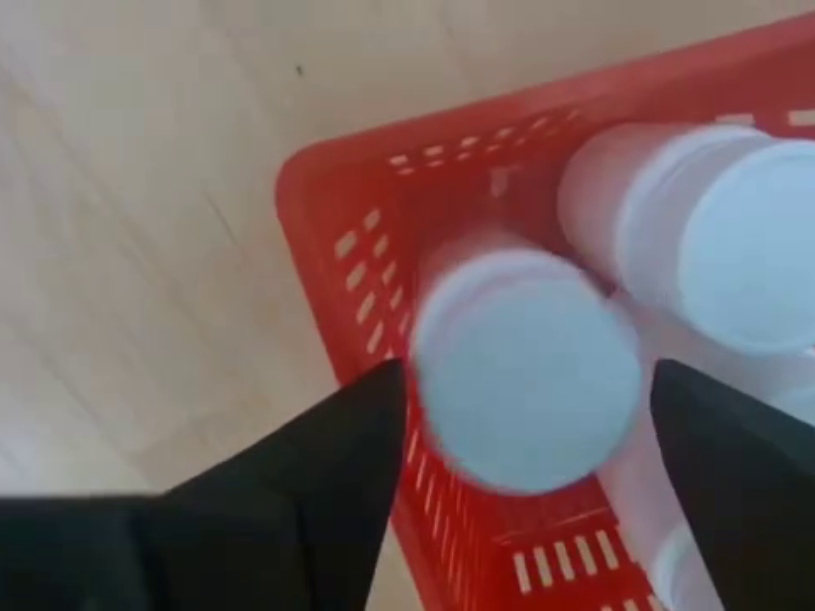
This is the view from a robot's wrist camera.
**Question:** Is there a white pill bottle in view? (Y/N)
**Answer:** Y

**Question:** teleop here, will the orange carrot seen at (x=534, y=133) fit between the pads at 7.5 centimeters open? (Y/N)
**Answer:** No orange carrot visible

